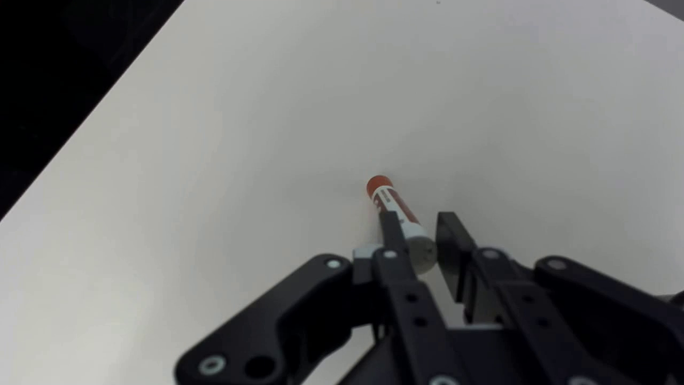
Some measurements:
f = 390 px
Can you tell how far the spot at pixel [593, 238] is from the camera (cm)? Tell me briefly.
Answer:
Seen from the camera, the spot at pixel [593, 238] lies at a depth of 31.0 centimeters.
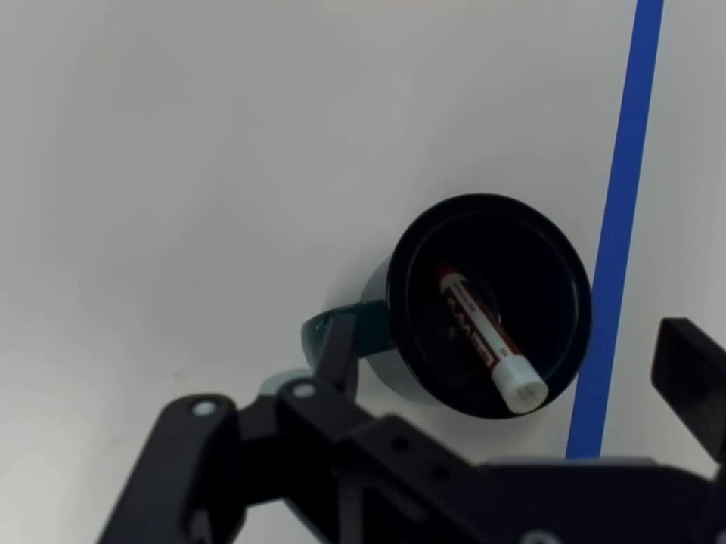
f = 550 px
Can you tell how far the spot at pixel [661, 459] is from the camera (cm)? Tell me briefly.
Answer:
Seen from the camera, the spot at pixel [661, 459] lies at a depth of 35.1 centimeters.
